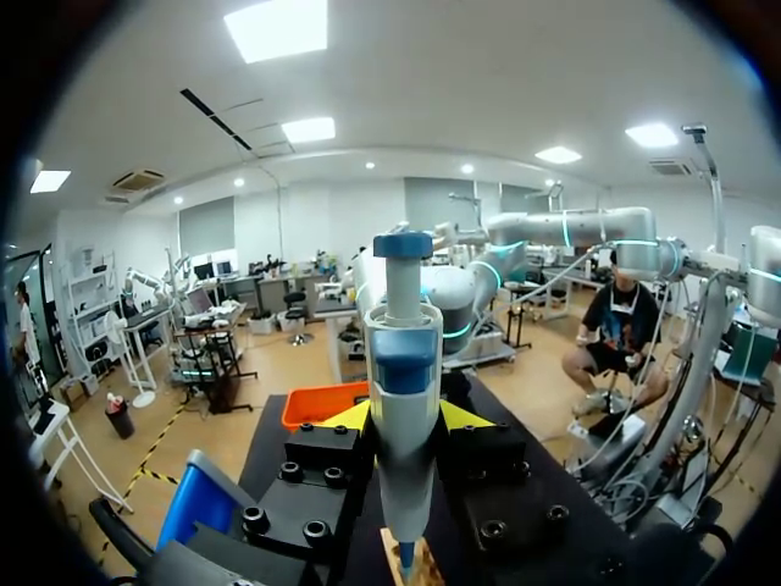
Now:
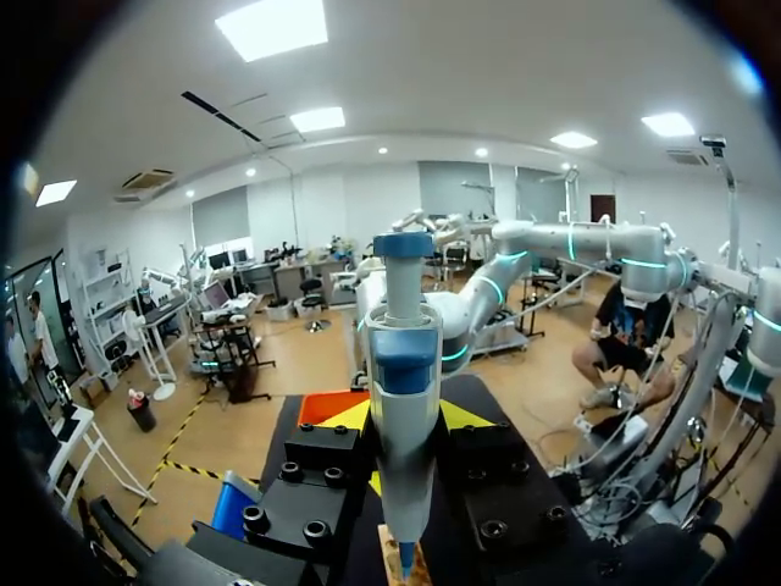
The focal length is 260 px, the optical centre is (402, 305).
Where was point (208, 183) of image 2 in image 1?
[196, 191]
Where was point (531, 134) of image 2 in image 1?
[516, 149]
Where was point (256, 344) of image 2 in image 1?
[238, 356]
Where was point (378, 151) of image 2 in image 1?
[366, 166]
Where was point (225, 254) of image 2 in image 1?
[209, 265]
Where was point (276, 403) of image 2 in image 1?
[257, 414]
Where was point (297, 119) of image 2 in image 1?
[288, 128]
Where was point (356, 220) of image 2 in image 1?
[341, 235]
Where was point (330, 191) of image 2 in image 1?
[316, 205]
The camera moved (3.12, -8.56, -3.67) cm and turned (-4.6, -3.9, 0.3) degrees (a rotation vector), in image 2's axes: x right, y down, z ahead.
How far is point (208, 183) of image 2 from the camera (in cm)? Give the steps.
Match in image 1: (196, 191)
Lens distortion: too large to triangulate
Estimated depth ≈ 334.2 cm
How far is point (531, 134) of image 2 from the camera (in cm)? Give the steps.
Match in image 1: (516, 149)
Lens distortion: too large to triangulate
Estimated depth ≈ 308.0 cm
